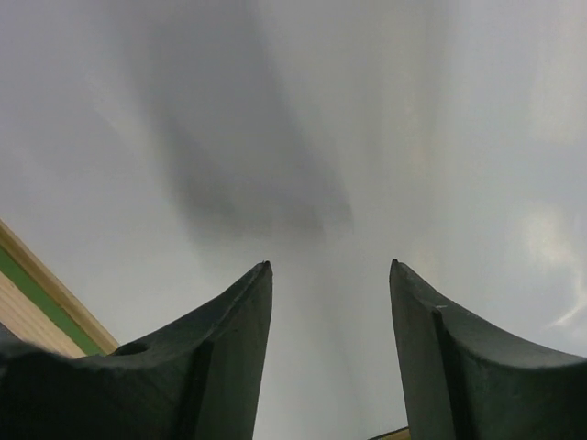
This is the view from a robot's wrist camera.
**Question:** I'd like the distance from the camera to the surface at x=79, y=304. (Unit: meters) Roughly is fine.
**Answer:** 0.18 metres.

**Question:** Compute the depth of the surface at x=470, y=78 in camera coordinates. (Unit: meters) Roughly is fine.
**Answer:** 0.14 metres.

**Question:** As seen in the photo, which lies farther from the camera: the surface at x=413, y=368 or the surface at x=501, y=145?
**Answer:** The surface at x=501, y=145.

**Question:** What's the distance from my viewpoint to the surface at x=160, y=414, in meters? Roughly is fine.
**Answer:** 0.06 metres.

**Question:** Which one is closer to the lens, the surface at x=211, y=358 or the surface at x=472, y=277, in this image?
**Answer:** The surface at x=211, y=358.

